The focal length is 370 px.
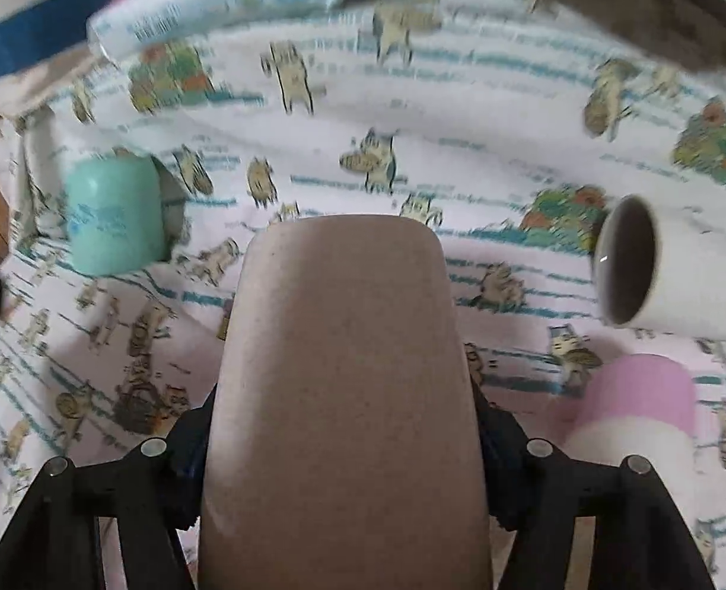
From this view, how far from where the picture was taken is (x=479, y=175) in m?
0.232

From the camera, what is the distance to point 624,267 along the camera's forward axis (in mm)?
206

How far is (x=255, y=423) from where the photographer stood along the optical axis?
7.5 centimetres

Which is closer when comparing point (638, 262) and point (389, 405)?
point (389, 405)

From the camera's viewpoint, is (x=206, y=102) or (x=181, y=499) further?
(x=206, y=102)

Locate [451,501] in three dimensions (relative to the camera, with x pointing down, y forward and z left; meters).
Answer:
(0.044, 0.067, -0.019)

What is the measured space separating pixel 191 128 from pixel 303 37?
0.384 ft

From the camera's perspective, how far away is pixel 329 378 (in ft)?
0.262

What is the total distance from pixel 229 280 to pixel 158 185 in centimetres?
11.8

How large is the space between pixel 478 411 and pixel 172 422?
0.542 feet

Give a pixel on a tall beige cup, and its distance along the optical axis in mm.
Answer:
[347,414], 76 mm

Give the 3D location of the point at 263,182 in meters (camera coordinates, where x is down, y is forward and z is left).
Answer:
(-0.090, 0.273, 0.079)

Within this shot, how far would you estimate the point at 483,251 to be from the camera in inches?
9.77

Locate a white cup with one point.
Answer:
[661,271]

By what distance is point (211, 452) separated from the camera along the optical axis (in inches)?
2.90

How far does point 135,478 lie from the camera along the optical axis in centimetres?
6.1

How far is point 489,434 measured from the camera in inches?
3.30

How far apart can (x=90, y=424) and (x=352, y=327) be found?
0.202 meters

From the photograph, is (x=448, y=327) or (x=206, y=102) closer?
(x=448, y=327)
